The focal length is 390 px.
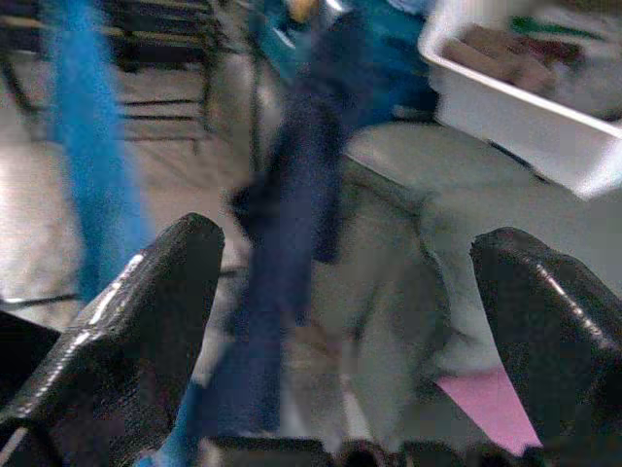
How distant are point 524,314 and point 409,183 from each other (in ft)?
1.641

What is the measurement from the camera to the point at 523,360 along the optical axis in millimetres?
81

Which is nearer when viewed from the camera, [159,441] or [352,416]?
[159,441]

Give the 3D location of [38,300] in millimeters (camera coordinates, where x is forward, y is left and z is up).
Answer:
(855, 591, -156)

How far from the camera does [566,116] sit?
0.532 metres

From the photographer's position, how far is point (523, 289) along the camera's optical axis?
0.080 m

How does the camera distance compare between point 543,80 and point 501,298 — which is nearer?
point 501,298

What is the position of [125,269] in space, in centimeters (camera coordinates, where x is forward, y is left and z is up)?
(7.1, 3.3, -0.7)

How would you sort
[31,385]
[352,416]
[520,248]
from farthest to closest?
[352,416] → [520,248] → [31,385]

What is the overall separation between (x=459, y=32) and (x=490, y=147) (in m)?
0.195

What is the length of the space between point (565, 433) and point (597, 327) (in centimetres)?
2.1

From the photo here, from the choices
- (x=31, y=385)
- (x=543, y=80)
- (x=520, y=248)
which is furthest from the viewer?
(x=543, y=80)

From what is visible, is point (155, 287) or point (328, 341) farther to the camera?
point (328, 341)

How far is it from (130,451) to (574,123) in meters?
0.629

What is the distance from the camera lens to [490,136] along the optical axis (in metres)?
0.628

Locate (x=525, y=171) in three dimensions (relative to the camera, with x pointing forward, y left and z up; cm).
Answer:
(57.3, -31.3, 8.2)

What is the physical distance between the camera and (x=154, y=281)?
6.8 cm

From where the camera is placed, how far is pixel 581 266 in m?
0.076

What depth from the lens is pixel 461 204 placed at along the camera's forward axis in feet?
1.682

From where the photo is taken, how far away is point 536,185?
551mm

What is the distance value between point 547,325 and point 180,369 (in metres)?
0.070

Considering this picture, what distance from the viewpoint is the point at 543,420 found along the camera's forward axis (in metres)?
0.076
